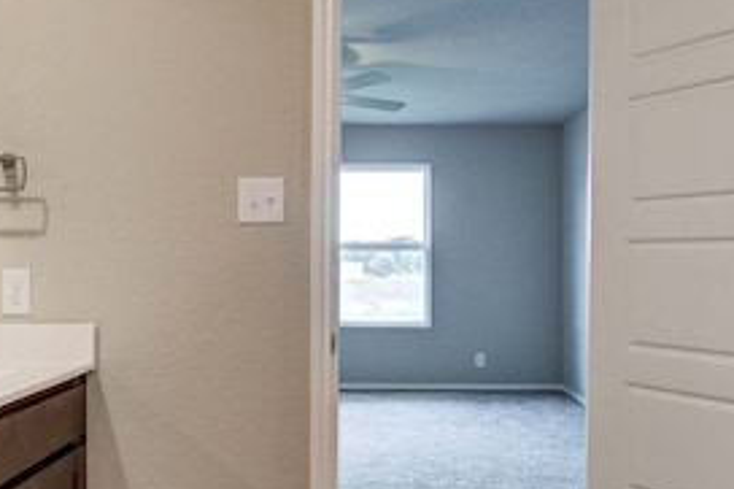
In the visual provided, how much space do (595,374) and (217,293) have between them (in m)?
1.06

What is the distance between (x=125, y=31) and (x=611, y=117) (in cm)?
134

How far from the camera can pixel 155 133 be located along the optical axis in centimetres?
218

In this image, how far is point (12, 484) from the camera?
1.70 m

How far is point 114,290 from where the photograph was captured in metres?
2.17

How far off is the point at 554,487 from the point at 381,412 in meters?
2.25

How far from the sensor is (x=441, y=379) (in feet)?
24.0

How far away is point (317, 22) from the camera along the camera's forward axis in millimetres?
2169

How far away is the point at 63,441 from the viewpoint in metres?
1.97

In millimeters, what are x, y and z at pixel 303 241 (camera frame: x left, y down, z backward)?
(179, -7, -2178)

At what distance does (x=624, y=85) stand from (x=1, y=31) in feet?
5.58

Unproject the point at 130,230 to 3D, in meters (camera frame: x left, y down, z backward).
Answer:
(0.66, -0.04, -2.18)

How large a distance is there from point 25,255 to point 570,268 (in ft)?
18.7

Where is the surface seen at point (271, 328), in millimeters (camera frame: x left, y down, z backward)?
(270, 233, -2181)

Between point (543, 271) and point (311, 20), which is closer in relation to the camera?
point (311, 20)

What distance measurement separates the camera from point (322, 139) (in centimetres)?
217

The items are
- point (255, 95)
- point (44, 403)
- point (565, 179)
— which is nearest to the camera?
point (44, 403)

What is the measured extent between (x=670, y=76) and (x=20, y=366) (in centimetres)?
184

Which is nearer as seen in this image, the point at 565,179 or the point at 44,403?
the point at 44,403

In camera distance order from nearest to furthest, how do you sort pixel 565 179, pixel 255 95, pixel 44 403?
1. pixel 44 403
2. pixel 255 95
3. pixel 565 179

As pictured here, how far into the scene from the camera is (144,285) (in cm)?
218

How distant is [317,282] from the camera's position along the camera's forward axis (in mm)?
2166

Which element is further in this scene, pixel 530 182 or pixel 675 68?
pixel 530 182
